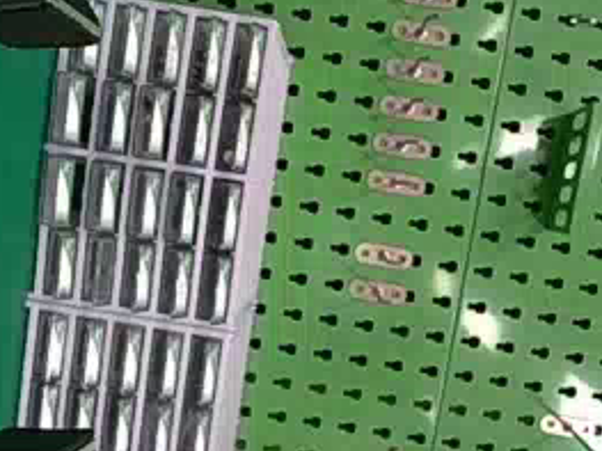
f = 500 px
Seen from the camera, the small green holder located at (571, 170) lies at a depth of twenty-eight inches.
The surface at (88, 358) lies at roughly twenty-four inches from the camera.
Measured from the camera, the surface at (216, 241) is twenty-four inches away.
Of the surface at (349, 90) and the surface at (218, 182), the camera is farther from the surface at (349, 90).
